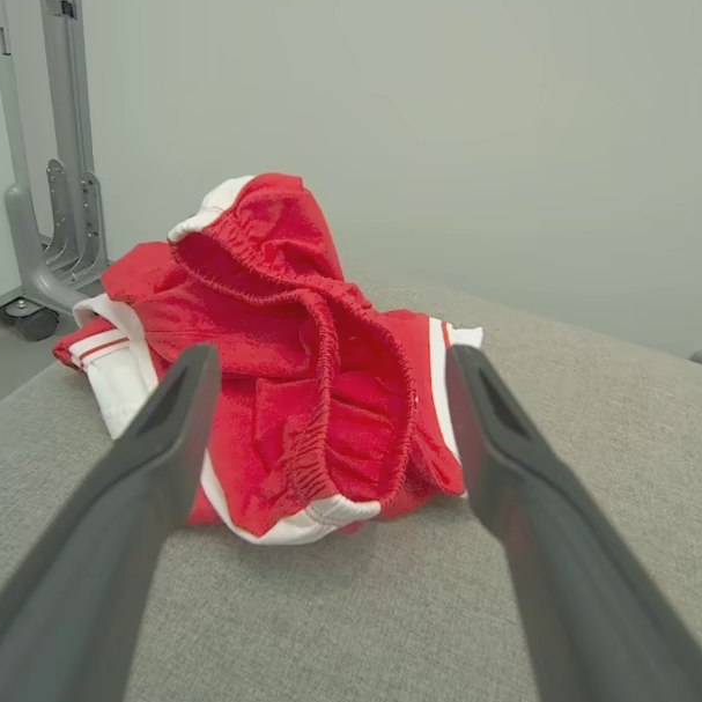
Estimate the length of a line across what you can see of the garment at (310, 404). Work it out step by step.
Real size ≈ 20.5 cm
Edge pixels: (129, 253), (426, 501)
Size in pixels = √((426 - 129)² + (501 - 253)²) = 387 px
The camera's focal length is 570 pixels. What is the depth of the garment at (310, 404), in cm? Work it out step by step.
Depth = focal length × real size / size in pixels = 570 × 20.5 / 387 = 30.2 cm
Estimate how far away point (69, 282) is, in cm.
97.1
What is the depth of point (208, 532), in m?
0.26
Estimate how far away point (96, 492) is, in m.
0.07
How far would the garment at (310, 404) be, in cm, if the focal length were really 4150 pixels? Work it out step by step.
Depth = focal length × real size / size in pixels = 4150 × 20.5 / 387 = 219.8 cm
